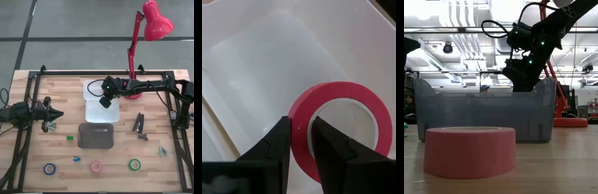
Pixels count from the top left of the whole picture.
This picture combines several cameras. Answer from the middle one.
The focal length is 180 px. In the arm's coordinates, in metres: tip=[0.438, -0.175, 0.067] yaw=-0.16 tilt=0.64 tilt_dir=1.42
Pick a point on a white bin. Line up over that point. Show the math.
White bin: at (277, 48)
Going straight down, the gripper lands at: (304, 127)
Gap right in the picture ≈ -0.023 m
Gap up in the picture ≈ 0.096 m
Picture right, in the arm's axes = (cos(yaw), sin(yaw)) = (cos(-0.16), sin(-0.16)) = (0.987, -0.159)
Picture up, in the arm's axes = (-sin(yaw), cos(yaw)) = (0.159, 0.987)
Move = gap right × picture right + gap up × picture up = -0.023 × (0.987, -0.159) + 0.096 × (0.159, 0.987) = (-0.007, 0.098) m
Target = tip + move = (0.438, -0.175) + (-0.007, 0.098) = (0.431, -0.077) m
Length of the move = √((-0.007)² + 0.098²) = 0.098 m
Lined up already (within 0.02 m)? 0.098 ≥ 0.02, so no
